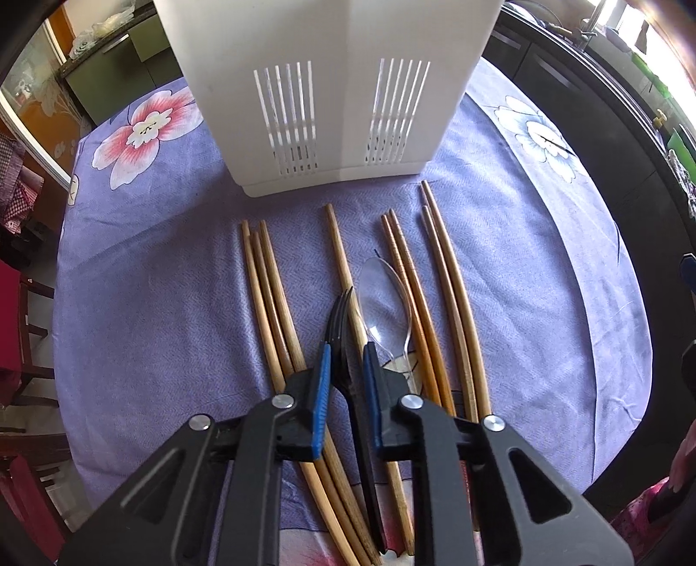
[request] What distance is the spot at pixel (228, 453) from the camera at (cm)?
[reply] 6.2 centimetres
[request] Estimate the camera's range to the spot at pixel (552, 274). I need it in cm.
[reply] 16.5 centimetres
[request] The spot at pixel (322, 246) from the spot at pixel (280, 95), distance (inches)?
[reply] 3.6 inches
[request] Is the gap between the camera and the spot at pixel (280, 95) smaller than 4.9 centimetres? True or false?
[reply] false
